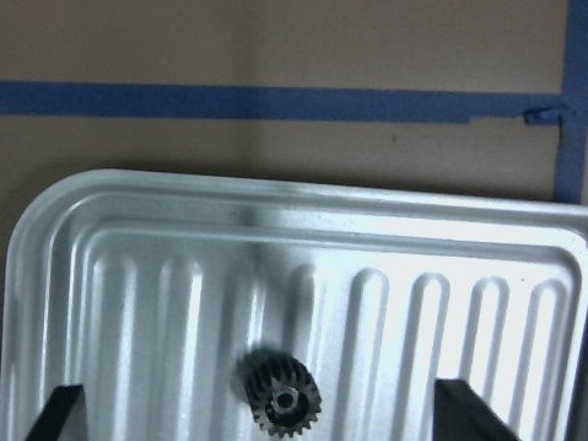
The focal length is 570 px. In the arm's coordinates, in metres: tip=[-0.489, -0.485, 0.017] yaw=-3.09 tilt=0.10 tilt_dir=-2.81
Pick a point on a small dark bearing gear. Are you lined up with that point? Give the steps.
Small dark bearing gear: at (285, 398)
Spot straight below the gripper: (247, 374)
Error right in the image ≈ 0.011 m
Error up in the image ≈ -0.008 m
Image right, in the arm's axes = (cos(yaw), sin(yaw)) = (cos(-3.09), sin(-3.09)) = (-0.999, -0.052)
Image up, in the arm's axes = (-sin(yaw), cos(yaw)) = (0.052, -0.999)
Move = error right · image right + error up · image up = 0.011 · (-0.999, -0.052) + (-0.008) · (0.052, -0.999) = (-0.011, 0.007) m
Target = tip + move = (-0.489, -0.485) + (-0.011, 0.007) = (-0.500, -0.478) m
Length of the move = √((-0.011)² + 0.007²) = 0.013 m
Lined up (within 0.02 m)? 0.013 < 0.02, so yes
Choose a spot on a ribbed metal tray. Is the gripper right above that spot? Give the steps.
Ribbed metal tray: at (432, 251)
Spot straight below the gripper: (247, 374)
Error right in the image ≈ 0.059 m
Error up in the image ≈ 0.036 m
Image right, in the arm's axes = (cos(yaw), sin(yaw)) = (cos(-3.09), sin(-3.09)) = (-0.999, -0.052)
Image up, in the arm's axes = (-sin(yaw), cos(yaw)) = (0.052, -0.999)
Move = error right · image right + error up · image up = 0.059 · (-0.999, -0.052) + 0.036 · (0.052, -0.999) = (-0.057, -0.039) m
Target = tip + move = (-0.489, -0.485) + (-0.057, -0.039) = (-0.546, -0.524) m
Length of the move = √((-0.057)² + (-0.039)²) = 0.069 m
Lined up (within 0.02 m)? 0.069 ≥ 0.02, so no
